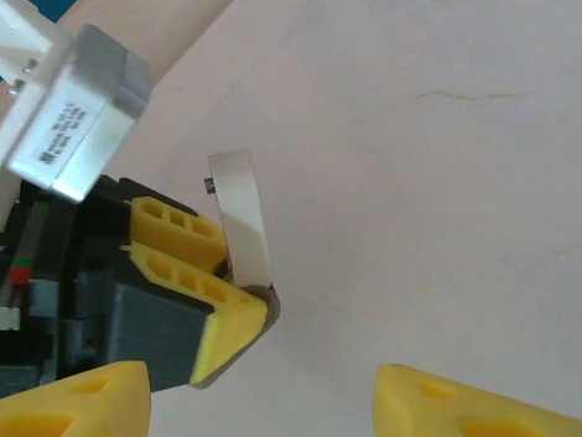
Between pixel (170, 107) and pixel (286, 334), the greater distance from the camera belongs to pixel (170, 107).
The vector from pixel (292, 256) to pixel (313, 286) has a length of 3.1 cm.
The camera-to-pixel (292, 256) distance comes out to 32.3 cm.
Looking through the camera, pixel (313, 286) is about 30.0 cm away.
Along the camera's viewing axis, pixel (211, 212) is 40.1 cm out.
